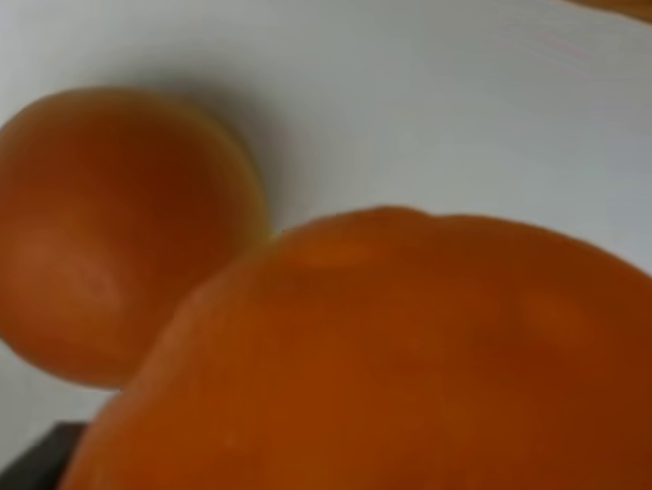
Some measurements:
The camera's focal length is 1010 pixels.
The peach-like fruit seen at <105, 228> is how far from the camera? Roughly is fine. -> 21 cm.
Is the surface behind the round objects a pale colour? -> Yes, the surface behind them is pale, a whitish grey.
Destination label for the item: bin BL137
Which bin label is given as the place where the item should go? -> The item should go to bin BL137.
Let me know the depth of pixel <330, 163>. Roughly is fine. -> 25 cm.
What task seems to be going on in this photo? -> It looks like the gripper is handling or picking up rounded, orange-coloured objects over a pale surface.
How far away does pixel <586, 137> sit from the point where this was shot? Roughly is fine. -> 25 cm.
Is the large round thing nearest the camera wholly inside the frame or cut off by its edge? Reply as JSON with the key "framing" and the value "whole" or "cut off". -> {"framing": "cut off"}
